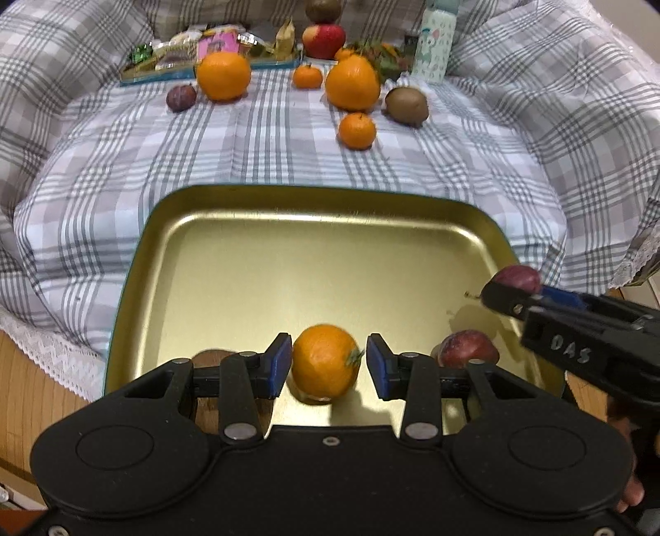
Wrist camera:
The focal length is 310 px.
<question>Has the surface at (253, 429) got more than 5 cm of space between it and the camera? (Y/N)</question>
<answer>Y.</answer>
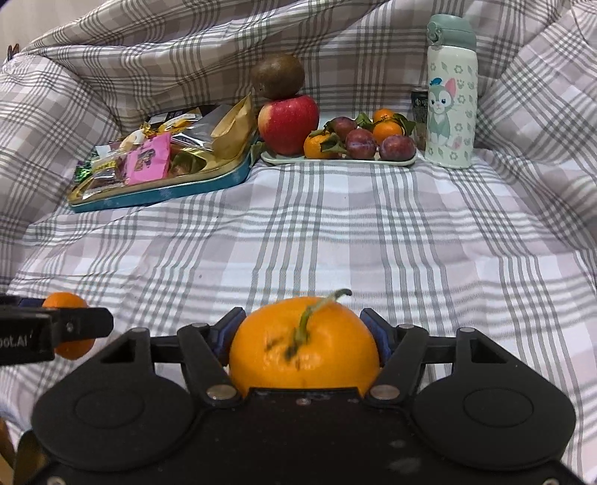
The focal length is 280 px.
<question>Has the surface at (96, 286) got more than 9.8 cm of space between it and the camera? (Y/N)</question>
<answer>Y.</answer>
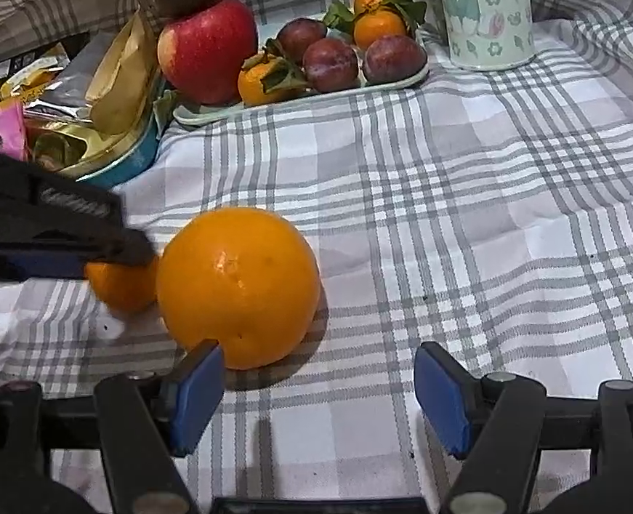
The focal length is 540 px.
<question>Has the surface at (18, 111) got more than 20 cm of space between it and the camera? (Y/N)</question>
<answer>Y.</answer>
